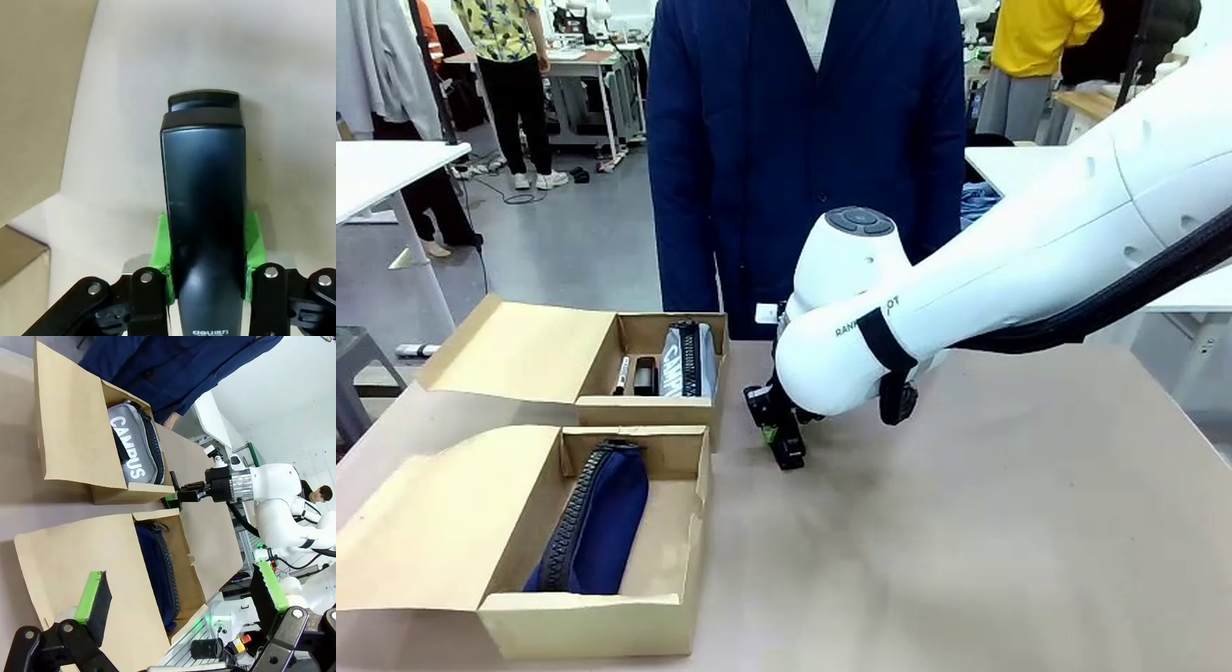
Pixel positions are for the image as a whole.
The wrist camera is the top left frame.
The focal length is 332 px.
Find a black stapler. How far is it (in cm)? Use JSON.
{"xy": [204, 192], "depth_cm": 10.9}
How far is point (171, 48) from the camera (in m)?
0.156
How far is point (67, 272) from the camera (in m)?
0.197
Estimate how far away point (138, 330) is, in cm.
8.2
